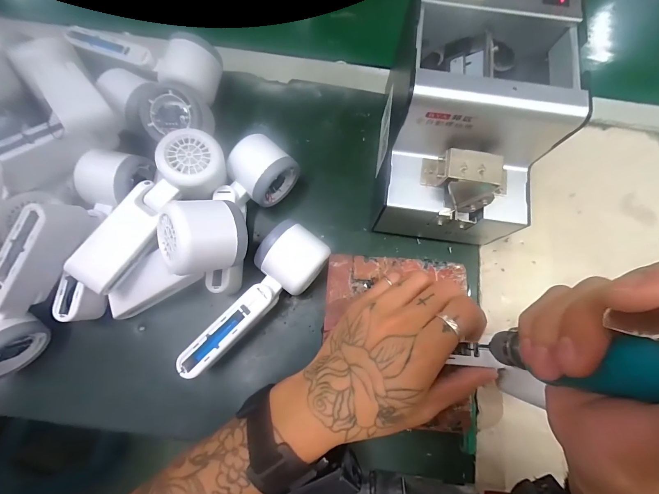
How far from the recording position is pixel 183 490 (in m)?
0.214

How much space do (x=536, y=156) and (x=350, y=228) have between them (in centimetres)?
18.0

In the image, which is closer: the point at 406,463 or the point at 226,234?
the point at 226,234

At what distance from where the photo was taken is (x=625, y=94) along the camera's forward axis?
1.121m

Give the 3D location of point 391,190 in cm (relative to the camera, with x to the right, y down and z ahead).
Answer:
(5.3, -4.9, 26.4)

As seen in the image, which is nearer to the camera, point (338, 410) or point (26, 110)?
point (338, 410)

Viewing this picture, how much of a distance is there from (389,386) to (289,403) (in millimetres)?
77

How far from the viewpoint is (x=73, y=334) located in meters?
0.296

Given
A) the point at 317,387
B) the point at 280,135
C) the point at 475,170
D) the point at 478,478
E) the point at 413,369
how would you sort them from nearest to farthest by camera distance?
the point at 413,369 → the point at 317,387 → the point at 475,170 → the point at 478,478 → the point at 280,135

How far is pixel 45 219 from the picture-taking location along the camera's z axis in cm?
23.8

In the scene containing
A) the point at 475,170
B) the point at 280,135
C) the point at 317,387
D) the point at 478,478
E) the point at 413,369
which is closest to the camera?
the point at 413,369

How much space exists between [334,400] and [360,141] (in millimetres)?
277

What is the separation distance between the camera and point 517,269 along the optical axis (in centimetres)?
32.6

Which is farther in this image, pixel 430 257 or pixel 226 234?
pixel 430 257

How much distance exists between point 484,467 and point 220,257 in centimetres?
30.1

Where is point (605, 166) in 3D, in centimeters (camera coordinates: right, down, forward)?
(32.1, -9.4, 35.5)

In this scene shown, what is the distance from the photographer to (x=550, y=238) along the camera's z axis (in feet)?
1.099

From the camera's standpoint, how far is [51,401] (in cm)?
28.1

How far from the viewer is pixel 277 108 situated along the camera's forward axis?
0.365 metres

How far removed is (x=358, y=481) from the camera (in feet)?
0.765

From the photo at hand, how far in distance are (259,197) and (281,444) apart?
21.1 centimetres

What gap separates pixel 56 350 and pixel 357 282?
29.8cm

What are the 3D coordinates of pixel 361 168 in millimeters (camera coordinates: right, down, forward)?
(38, -92, 353)
